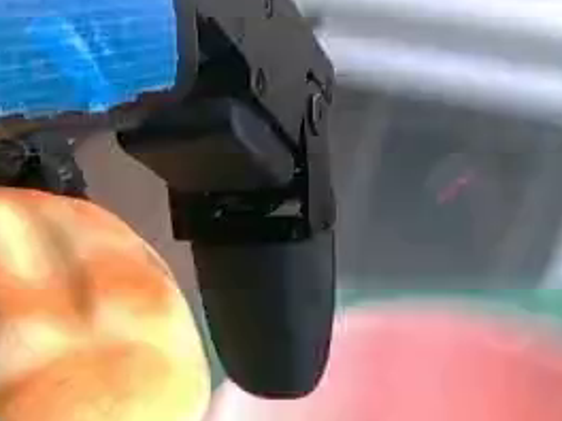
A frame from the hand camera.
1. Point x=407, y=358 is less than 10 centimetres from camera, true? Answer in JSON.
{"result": false}
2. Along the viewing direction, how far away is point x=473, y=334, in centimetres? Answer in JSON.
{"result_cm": 34.0}
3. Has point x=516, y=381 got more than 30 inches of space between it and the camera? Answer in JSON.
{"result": false}
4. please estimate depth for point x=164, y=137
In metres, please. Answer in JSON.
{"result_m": 0.136}
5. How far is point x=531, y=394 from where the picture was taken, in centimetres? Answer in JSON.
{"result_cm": 34.2}
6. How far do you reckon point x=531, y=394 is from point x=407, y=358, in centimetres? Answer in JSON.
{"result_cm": 5.1}
